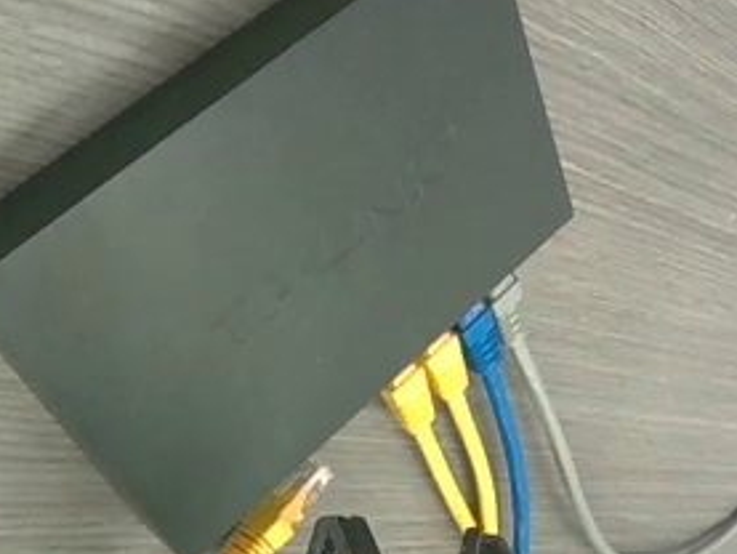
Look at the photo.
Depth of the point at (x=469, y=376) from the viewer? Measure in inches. about 14.0 in
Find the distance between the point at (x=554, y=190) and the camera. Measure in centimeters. about 31.8 cm
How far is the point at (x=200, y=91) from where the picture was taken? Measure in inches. about 9.7 in
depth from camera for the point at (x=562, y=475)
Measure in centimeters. about 38.7 cm
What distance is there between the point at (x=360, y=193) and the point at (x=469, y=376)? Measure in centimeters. about 10.8 cm
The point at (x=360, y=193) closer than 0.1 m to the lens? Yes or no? no
